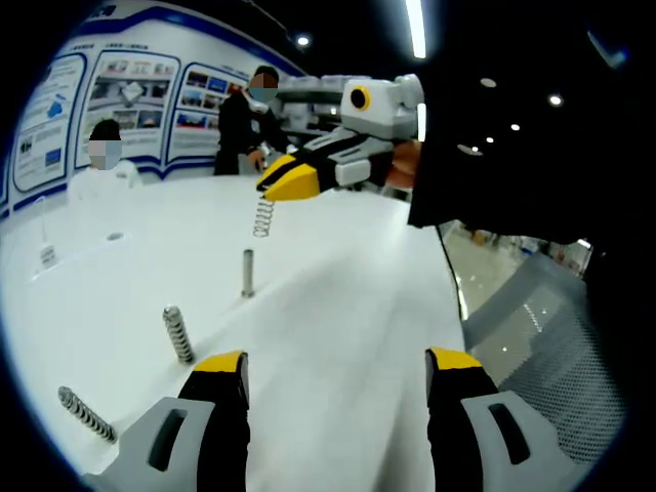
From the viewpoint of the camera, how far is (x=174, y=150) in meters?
1.55

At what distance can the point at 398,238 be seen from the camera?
596 mm

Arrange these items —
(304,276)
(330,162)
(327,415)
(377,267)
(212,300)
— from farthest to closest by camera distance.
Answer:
1. (377,267)
2. (304,276)
3. (212,300)
4. (330,162)
5. (327,415)

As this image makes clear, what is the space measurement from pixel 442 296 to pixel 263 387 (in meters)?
0.31

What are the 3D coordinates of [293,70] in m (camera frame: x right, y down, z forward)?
(-0.605, -2.770, 2.431)

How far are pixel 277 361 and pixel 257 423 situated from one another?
6.4cm

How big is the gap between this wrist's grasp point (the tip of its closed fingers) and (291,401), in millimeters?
69

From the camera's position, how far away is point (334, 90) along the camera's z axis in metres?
1.97

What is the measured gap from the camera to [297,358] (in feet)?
0.58

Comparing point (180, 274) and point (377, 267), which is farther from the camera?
point (377, 267)

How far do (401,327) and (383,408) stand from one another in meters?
0.12

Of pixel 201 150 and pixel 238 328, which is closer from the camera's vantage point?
pixel 238 328

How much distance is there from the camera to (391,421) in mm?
129

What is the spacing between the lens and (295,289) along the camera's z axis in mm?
277

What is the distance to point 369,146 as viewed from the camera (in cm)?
19.2

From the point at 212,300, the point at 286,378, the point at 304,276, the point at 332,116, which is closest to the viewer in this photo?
the point at 286,378

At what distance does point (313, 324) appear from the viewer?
8.81 inches

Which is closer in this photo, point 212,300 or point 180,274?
point 212,300

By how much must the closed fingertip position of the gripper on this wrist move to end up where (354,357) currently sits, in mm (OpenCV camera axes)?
(17, 43, 76)

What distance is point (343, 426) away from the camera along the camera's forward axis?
0.400 feet

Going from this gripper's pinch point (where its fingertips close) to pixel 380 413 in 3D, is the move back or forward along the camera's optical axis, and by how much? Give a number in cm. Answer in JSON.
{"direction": "forward", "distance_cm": 2.1}

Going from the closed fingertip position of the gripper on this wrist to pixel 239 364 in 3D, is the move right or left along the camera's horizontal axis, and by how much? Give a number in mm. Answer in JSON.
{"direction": "left", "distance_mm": 49}

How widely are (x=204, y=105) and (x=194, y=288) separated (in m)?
2.38

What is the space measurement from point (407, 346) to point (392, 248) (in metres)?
0.32

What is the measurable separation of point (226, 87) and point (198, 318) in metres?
2.63

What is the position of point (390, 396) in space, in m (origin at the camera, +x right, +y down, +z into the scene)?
(0.049, 0.125, 0.153)

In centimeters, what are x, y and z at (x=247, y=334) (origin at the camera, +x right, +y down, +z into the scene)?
(-8.3, 8.0, 18.8)
